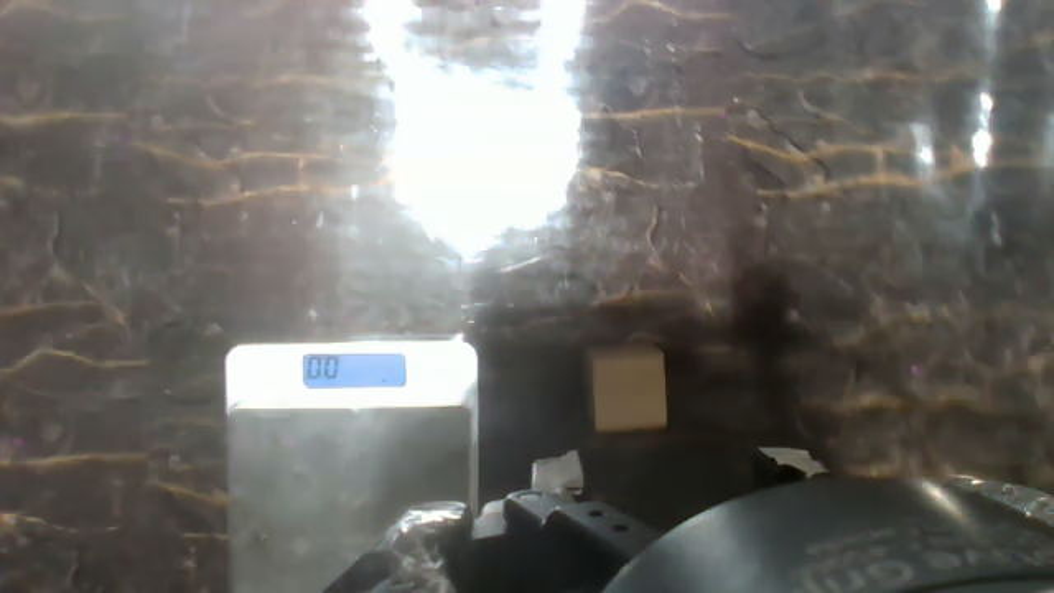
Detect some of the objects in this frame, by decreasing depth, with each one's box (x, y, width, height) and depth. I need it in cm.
silver digital scale: [226, 338, 252, 255], 32.3 cm
beige wooden block: [590, 346, 77, 86], 30.9 cm

